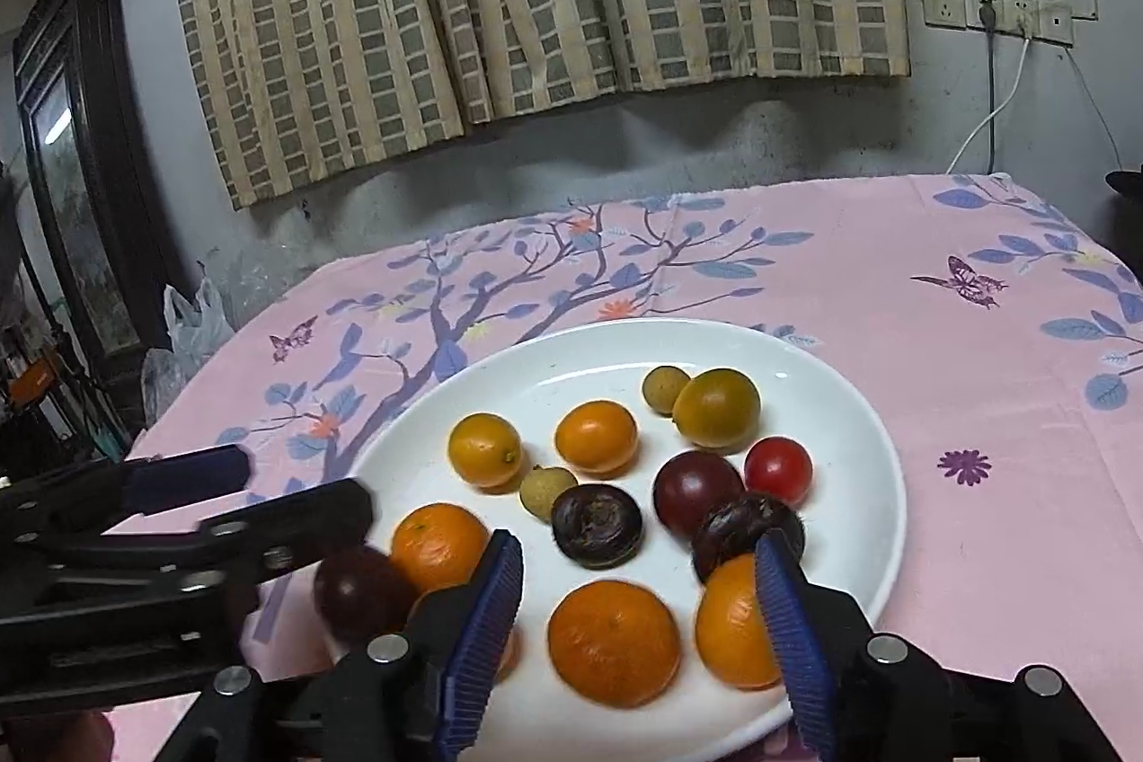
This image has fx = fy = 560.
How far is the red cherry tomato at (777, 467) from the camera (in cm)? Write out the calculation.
Physical span ≈ 2.9 cm
Edges: (747, 455), (811, 480)
Span in pixels = sqrt((811 - 747)^2 + (480 - 455)^2) = 69 px
Distance from the camera = focal length * physical span / span in pixels = 560 * 2.9 / 69 = 23.5 cm
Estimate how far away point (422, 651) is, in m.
0.078
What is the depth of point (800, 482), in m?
0.216
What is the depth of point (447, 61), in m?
0.734
